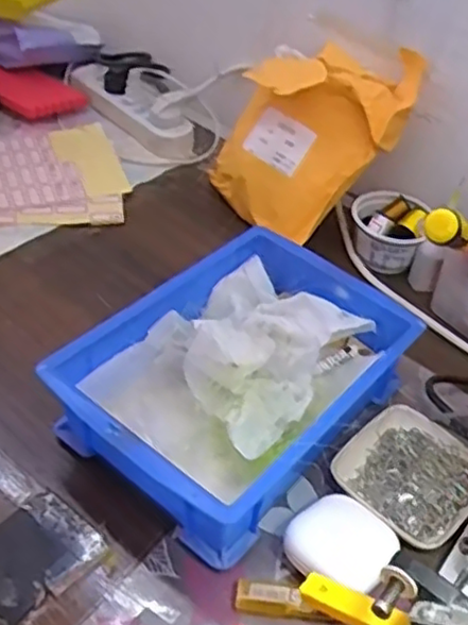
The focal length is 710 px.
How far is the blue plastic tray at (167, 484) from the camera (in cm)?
54.2
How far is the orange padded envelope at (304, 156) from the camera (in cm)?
69.4
